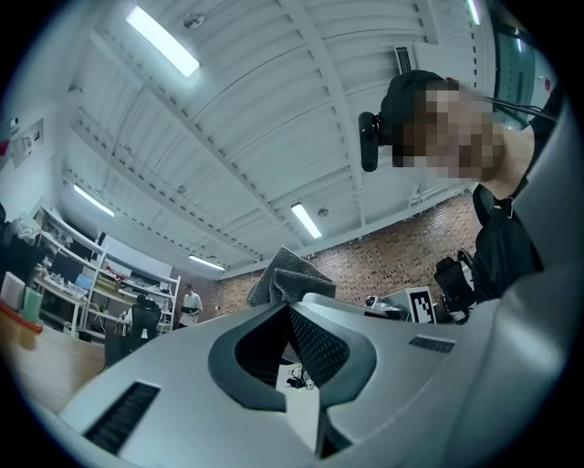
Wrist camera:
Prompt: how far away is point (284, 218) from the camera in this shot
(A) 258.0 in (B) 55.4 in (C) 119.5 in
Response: C

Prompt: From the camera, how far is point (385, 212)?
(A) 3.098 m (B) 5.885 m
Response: A

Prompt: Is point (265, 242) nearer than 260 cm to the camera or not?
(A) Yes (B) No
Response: B

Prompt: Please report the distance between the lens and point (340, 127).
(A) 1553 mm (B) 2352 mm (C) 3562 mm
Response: A

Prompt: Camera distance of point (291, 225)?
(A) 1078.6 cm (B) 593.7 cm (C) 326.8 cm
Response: C

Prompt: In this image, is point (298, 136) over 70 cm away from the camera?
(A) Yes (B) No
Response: A

